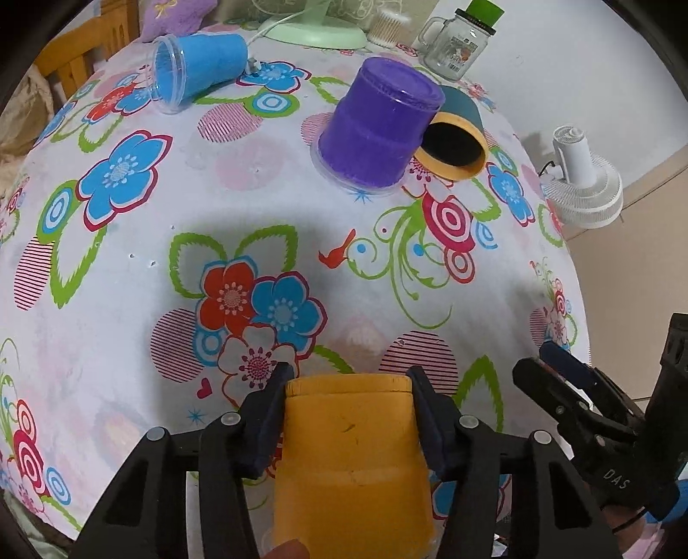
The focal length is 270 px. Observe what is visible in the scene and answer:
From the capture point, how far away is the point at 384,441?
0.08m

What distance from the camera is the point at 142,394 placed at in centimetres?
10.1

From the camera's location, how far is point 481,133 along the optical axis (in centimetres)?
16.1

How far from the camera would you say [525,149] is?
58.2cm

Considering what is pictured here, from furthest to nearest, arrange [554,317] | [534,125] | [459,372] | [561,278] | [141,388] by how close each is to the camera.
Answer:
1. [534,125]
2. [561,278]
3. [554,317]
4. [459,372]
5. [141,388]

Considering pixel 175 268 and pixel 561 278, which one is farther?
pixel 561 278

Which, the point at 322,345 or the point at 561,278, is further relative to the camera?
the point at 561,278

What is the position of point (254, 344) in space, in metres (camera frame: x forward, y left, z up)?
(0.127, 0.047, -0.022)

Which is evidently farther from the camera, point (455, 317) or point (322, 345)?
point (455, 317)

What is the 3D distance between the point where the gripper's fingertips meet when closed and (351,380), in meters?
0.04

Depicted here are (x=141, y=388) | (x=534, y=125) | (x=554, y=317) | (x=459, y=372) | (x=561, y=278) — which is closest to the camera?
(x=141, y=388)

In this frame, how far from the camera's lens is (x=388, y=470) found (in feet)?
0.25

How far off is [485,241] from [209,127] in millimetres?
244

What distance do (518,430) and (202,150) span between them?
0.32 meters

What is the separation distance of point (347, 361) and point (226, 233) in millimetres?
99

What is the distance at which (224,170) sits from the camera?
0.482 feet

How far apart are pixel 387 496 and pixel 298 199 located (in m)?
0.16

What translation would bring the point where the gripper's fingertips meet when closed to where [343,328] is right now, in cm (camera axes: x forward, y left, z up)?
(1.2, 0.1, 1.9)

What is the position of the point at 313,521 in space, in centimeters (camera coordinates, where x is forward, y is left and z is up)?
(6.6, 1.1, -7.5)

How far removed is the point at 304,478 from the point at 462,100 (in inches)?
11.52

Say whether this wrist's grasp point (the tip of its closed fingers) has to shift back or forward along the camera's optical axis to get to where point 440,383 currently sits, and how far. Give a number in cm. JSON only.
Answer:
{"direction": "forward", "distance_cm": 2.1}

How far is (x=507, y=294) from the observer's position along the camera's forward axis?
0.19 meters

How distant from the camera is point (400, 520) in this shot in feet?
0.21

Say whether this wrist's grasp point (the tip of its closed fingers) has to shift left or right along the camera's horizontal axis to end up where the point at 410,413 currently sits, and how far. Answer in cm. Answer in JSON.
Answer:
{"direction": "right", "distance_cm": 2.5}

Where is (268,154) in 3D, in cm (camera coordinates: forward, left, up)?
(16.0, 5.5, 10.2)

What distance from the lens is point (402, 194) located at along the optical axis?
18.4 centimetres

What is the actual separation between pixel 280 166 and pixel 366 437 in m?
0.17
